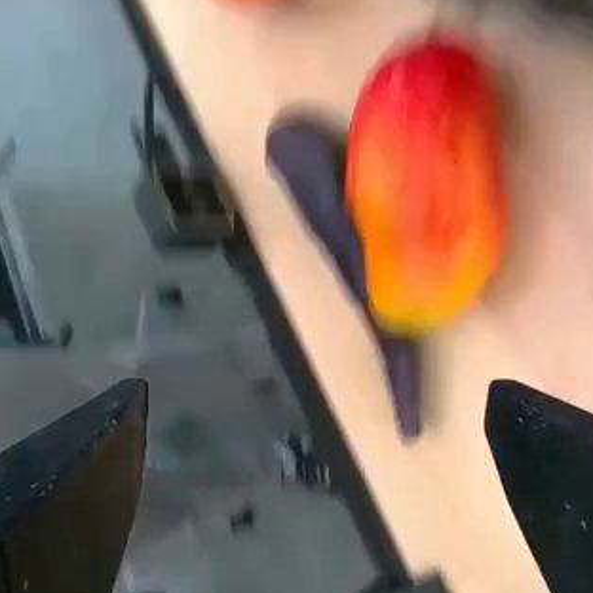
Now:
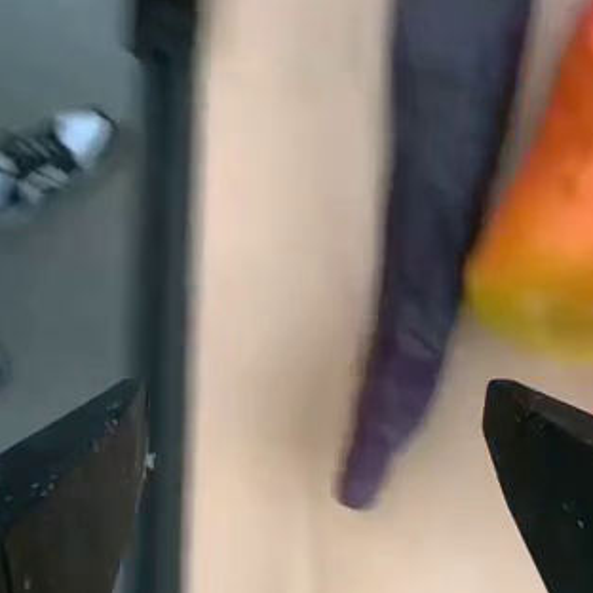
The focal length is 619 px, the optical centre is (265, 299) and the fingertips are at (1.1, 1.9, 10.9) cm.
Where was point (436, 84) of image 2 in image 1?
[332, 233]
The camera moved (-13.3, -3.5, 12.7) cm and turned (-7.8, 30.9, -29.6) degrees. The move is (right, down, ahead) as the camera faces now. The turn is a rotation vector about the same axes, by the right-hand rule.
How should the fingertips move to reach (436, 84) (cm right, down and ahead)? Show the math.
In image 1: (332, 233)
Lens distortion: small
With the camera's turn undone = (332, 233) rotated by (7.8, -30.9, 29.6) degrees = (46, 94)
Parallax in x = 46 - 436 = -390 px
Pixels from centre = 46 - 265 = -219 px
Depth = (focal length * move right - pixels from centre * move ahead) / parallax = (619 * (-13.3) - (-219) * 12.7) / (-390) = (-8232.7 - (-2781.3)) / (-390) = -5451.4 / (-390) = 14.0 cm
Right of the camera = (x - centre x) * depth / focal length = (436 - 265) * 14.0 / 619 = 3.9 cm
Down from the camera = (y - centre y) * depth / focal length = (84 - 299) * 14.0 / 619 = -4.9 cm
From the fingertips = (right, down, depth) - fingertips = (3.9, -4.9, 14.0) - (1.1, 1.9, 10.9) = (2.8, -6.8, 3.1) cm
Between the fingers? no
